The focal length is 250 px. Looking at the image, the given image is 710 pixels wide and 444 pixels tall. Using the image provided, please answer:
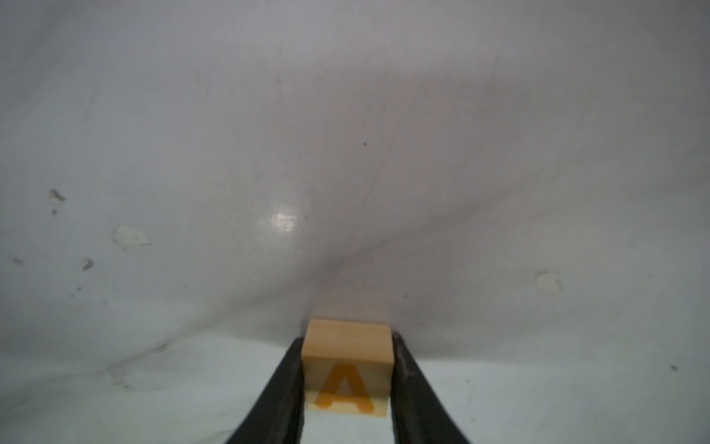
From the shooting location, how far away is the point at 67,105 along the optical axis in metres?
0.07

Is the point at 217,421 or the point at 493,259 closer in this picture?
the point at 493,259

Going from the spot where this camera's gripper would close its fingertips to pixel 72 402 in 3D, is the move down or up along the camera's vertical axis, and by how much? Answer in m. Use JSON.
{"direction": "down", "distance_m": 0.045}

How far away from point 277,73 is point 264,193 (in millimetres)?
31

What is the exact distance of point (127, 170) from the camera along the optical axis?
0.07 meters

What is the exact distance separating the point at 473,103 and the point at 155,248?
4.18 inches

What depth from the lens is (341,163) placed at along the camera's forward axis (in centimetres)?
6.9

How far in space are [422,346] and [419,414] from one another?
0.04 m

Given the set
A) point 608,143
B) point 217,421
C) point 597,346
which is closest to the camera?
point 608,143

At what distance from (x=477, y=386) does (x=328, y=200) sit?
0.310 ft

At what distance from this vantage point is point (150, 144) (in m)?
0.07

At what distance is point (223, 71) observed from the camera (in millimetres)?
62

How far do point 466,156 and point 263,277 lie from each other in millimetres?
73

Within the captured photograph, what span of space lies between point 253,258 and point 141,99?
0.170 feet

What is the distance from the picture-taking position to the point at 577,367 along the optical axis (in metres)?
0.09

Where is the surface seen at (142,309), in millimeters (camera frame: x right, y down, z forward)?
(-81, 37, 98)

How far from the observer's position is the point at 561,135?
0.06m

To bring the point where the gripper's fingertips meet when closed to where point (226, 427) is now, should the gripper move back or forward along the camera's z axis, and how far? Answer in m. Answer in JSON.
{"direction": "forward", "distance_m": 0.034}

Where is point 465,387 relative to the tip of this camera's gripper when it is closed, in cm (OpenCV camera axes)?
(4.9, 1.7, 0.7)

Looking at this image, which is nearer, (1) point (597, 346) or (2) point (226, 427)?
(1) point (597, 346)

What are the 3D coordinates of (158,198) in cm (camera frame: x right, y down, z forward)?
(-5.9, -0.3, 7.8)

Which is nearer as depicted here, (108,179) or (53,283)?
(108,179)

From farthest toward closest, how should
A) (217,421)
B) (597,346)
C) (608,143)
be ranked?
(217,421) > (597,346) > (608,143)

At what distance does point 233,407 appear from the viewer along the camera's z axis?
0.12m

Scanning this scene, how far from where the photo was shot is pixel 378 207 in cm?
7.3

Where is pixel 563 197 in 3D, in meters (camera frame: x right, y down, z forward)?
(0.059, -0.003, 0.067)

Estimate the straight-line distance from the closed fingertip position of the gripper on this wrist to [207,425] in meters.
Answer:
0.10
